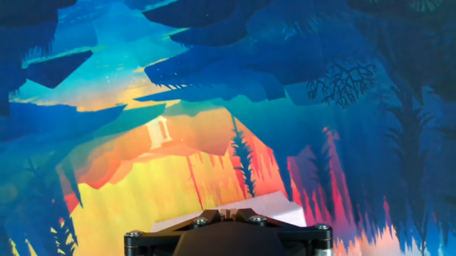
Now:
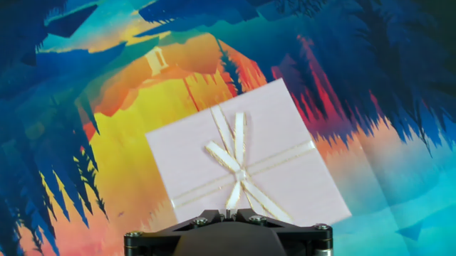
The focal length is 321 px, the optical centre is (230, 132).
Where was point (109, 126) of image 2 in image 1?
[94, 199]
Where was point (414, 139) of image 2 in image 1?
[413, 251]
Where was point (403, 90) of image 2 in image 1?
[418, 200]
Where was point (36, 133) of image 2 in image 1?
[7, 196]
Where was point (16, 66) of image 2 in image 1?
out of view
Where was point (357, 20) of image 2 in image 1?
[392, 118]
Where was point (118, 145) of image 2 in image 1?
[102, 220]
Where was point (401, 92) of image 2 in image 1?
[415, 201]
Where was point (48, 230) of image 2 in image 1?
out of view
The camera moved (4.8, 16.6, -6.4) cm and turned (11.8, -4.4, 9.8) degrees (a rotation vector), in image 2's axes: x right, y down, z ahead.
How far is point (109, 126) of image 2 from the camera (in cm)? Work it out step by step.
Match in image 1: (94, 199)
Lens distortion: small
With the camera's turn undone = (94, 199) rotated by (-11.8, 4.4, -9.8) degrees = (133, 291)
Parallax in y = 291 - 126 = 165 px
Pixels from centre = 291 - 132 = 159 px
Depth = (focal length · move down - pixels from centre · move ahead) / parallax = (321 · 16.6 - 159 · (-6.4)) / 165 = (5328.6 - (-1017.6)) / 165 = 6346.2 / 165 = 38.5 cm
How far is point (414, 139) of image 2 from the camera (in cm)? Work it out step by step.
Match in image 1: (413, 251)
Lens distortion: small
With the camera's turn undone = (413, 251) rotated by (-11.8, 4.4, -9.8) degrees = (495, 300)
Parallax in y = 300 - 139 = 161 px
Pixels from centre = 300 - 132 = 168 px
Depth = (focal length · move down - pixels from centre · move ahead) / parallax = (321 · 16.6 - 168 · (-6.4)) / 161 = (5328.6 - (-1075.2)) / 161 = 6403.8 / 161 = 39.8 cm
